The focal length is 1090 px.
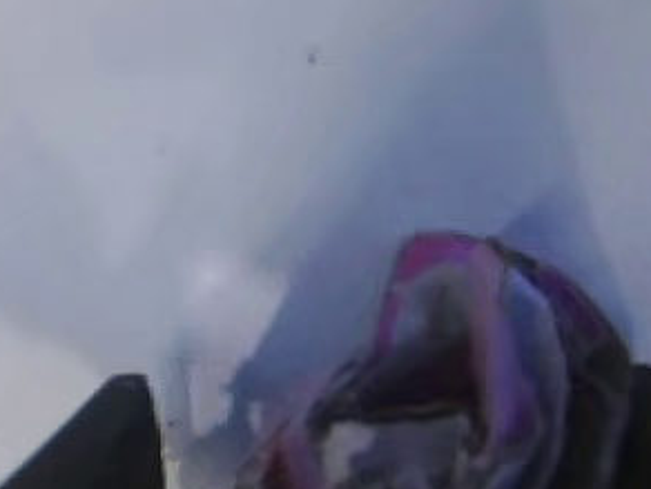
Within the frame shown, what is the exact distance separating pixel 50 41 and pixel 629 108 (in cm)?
6.2

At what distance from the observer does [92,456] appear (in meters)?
0.10

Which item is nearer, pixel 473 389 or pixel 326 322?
pixel 473 389

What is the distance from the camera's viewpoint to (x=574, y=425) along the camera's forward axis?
3.87 inches

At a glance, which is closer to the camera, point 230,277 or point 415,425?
point 415,425

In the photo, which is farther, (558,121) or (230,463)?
(230,463)

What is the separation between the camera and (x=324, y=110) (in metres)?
0.12

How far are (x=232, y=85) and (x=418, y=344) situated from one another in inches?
1.39

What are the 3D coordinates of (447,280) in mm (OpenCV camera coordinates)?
(12, 3, 104)

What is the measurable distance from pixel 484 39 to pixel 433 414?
0.04 meters

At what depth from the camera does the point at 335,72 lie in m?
0.11

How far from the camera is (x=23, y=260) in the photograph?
0.13 metres

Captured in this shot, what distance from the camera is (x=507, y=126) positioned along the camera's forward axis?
0.11 m

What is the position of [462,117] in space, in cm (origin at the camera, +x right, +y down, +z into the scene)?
(1.4, -1.3, 11.3)

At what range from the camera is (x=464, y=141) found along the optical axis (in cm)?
11.4

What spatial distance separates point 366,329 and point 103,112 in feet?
0.12

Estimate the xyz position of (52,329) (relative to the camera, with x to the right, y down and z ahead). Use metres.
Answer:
(-0.032, 0.010, 0.132)

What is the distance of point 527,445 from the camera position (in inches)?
3.74

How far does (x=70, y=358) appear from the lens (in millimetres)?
133

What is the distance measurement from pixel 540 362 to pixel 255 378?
0.140ft
